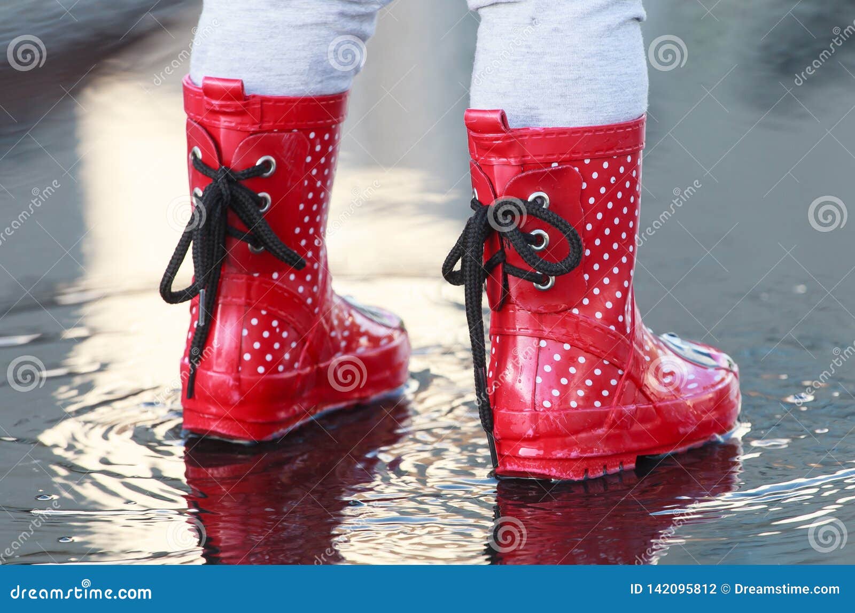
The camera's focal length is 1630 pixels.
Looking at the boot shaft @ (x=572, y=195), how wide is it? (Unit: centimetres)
8.2

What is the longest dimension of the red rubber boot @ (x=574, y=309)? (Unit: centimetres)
18.3

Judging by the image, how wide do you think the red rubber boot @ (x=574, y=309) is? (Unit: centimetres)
8.1

